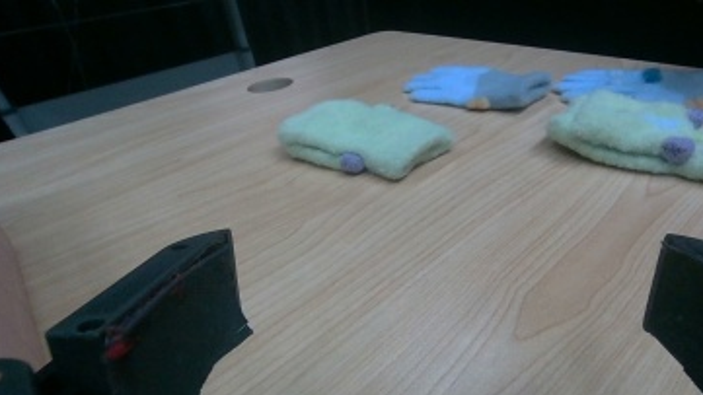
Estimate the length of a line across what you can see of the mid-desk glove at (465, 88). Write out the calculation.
Real size ≈ 12.8 cm
Opposite edges: (404, 88), (548, 88)
Size in the image = 548 − 404 = 144 px
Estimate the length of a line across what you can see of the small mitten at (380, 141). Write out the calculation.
Real size ≈ 11.5 cm
Opposite edges: (282, 125), (445, 152)
Size in the image = √((445 − 282)² + (152 − 125)²) = 165 px
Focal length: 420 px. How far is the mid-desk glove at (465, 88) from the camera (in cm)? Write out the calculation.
Distance from the camera = focal length × real size / size in the image = 420 × 12.8 / 144 = 37.3 cm
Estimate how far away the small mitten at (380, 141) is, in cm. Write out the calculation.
Distance from the camera = focal length × real size / size in the image = 420 × 11.5 / 165 = 29.3 cm
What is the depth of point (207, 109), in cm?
41.3
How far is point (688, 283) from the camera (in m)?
0.079
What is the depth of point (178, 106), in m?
0.433
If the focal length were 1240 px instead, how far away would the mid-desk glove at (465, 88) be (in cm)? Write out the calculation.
Distance from the camera = focal length × real size / size in the image = 1240 × 12.8 / 144 = 110.2 cm
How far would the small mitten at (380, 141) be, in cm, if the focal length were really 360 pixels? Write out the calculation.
Distance from the camera = focal length × real size / size in the image = 360 × 11.5 / 165 = 25.1 cm
